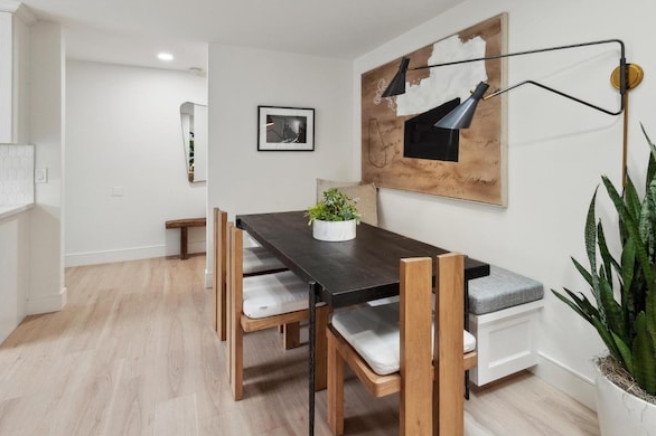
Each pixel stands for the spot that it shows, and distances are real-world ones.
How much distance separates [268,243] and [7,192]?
7.82ft

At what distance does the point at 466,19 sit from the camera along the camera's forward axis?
8.34 feet

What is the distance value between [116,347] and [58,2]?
7.84 feet

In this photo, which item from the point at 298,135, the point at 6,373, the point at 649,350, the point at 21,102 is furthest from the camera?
the point at 298,135

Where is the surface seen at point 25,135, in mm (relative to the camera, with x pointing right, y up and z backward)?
(-2294, 626, -2968)

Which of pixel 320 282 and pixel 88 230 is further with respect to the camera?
pixel 88 230

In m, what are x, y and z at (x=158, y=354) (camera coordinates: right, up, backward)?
(-1.07, -0.87, -2.48)

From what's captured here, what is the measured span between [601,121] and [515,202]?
63 centimetres

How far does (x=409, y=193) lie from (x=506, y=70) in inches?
50.5

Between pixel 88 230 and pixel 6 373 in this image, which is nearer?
pixel 6 373

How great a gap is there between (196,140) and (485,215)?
379 centimetres

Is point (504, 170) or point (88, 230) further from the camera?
point (88, 230)

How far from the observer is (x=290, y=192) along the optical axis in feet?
13.0

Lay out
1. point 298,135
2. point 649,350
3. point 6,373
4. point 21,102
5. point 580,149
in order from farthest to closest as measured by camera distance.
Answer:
point 298,135, point 21,102, point 6,373, point 580,149, point 649,350

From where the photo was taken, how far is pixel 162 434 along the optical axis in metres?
1.76

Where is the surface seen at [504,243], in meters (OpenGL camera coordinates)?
(1.09, -0.16, -2.36)

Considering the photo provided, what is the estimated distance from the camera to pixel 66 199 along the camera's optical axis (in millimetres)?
4449

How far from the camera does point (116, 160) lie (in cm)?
462

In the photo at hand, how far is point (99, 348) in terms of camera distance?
2577 mm

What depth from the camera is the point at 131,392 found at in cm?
207

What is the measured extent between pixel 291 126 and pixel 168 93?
191 cm

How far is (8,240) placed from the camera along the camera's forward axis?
2.71 m

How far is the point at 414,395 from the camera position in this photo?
1.34 metres
